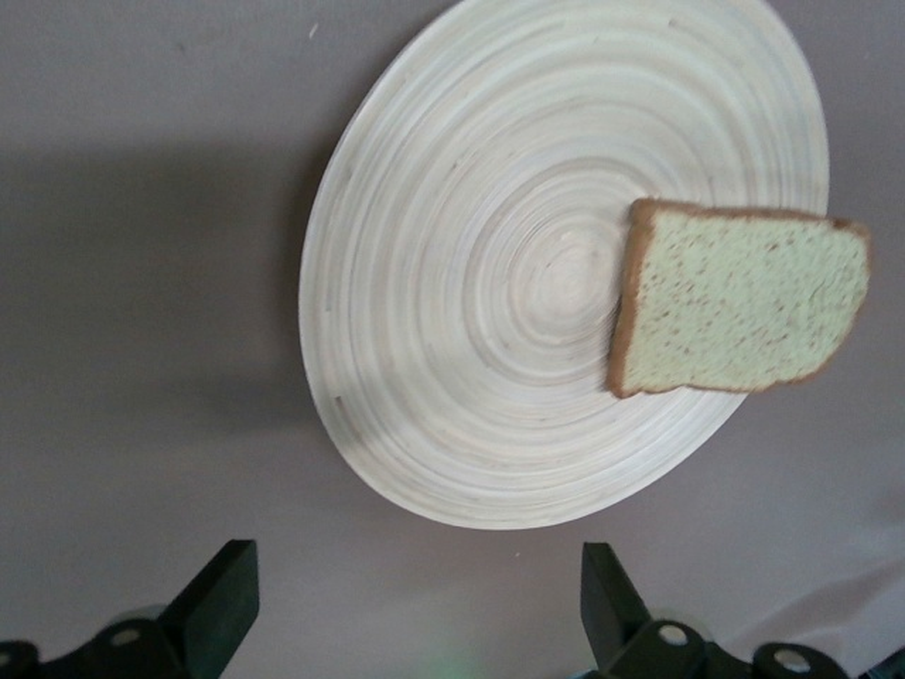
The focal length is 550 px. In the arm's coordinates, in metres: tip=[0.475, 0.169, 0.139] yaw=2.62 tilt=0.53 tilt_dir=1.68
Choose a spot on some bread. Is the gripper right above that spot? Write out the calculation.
Bread: at (743, 300)
Where the gripper would land: (355, 373)
Gap right in the image ≈ 0.218 m
Gap up in the image ≈ 0.002 m
Image right, in the arm's axes = (cos(yaw), sin(yaw)) = (cos(2.62), sin(2.62)) = (-0.867, 0.498)
Image up, in the arm's axes = (-sin(yaw), cos(yaw)) = (-0.498, -0.867)
Move = gap right × image right + gap up × image up = 0.218 × (-0.867, 0.498) + 0.002 × (-0.498, -0.867) = (-0.190, 0.107) m
Goal = tip + move = (0.475, 0.169) + (-0.190, 0.107) = (0.285, 0.276) m
Distance to move = √((-0.190)² + 0.107²) = 0.218 m
Lined up (within 0.02 m)? 0.218 ≥ 0.02, so no
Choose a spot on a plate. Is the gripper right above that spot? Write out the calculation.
Plate: at (491, 163)
Where the gripper would land: (355, 373)
Gap right in the image ≈ 0.075 m
Gap up in the image ≈ 0.084 m
Image right, in the arm's axes = (cos(yaw), sin(yaw)) = (cos(2.62), sin(2.62)) = (-0.867, 0.498)
Image up, in the arm's axes = (-sin(yaw), cos(yaw)) = (-0.498, -0.867)
Move = gap right × image right + gap up × image up = 0.075 × (-0.867, 0.498) + 0.084 × (-0.498, -0.867) = (-0.107, -0.035) m
Goal = tip + move = (0.475, 0.169) + (-0.107, -0.035) = (0.368, 0.134) m
Distance to move = √((-0.107)² + (-0.035)²) = 0.113 m
Lined up (within 0.02 m)? 0.113 ≥ 0.02, so no
